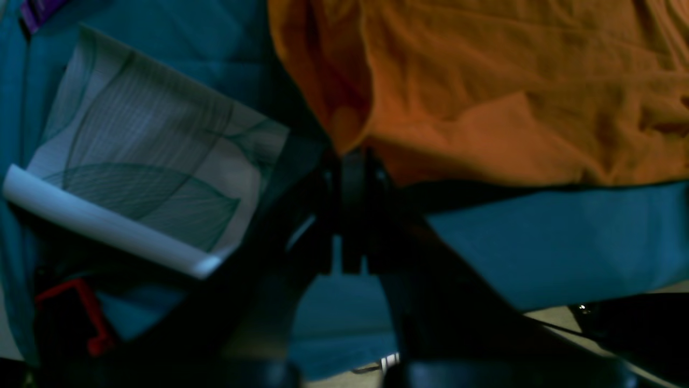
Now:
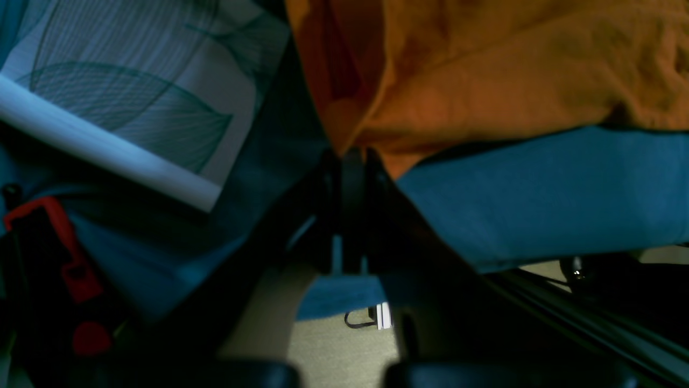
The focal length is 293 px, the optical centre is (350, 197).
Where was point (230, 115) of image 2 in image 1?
[238, 199]
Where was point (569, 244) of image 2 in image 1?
[552, 293]
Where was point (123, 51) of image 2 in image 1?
[151, 152]
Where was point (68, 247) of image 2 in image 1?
[94, 323]
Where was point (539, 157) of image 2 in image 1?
[512, 219]
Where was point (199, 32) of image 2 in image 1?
[214, 134]
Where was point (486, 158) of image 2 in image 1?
[465, 222]
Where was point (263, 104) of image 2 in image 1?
[267, 188]
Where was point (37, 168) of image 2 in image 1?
[72, 253]
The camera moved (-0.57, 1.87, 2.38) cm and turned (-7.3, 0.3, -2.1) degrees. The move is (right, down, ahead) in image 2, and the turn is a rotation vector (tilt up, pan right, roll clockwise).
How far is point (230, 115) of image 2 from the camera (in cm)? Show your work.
In image 1: (238, 199)
Lens distortion: small
Without the rotation = (238, 199) rotated by (7.3, -0.3, 2.1) degrees = (236, 157)
Shift in y = 157 - 115 = 42 px
Pixels from centre = 157 - 197 = -40 px
Depth = (focal length · move down - pixels from centre · move ahead) / shift = (293 · 1.87 - (-40) · 2.38) / 42 = (547.91 - (-95.2)) / 42 = 643.11 / 42 = 15.3 cm
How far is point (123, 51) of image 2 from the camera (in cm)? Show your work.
In image 1: (151, 152)
Lens distortion: small
Without the rotation = (151, 152) rotated by (7.3, -0.3, 2.1) degrees = (145, 105)
Shift in y = 105 - 51 = 54 px
Pixels from centre = 105 - 197 = -92 px
Depth = (focal length · move down - pixels from centre · move ahead) / shift = (293 · 1.87 - (-92) · 2.38) / 54 = (547.91 - (-218.96)) / 54 = 766.87 / 54 = 14.2 cm
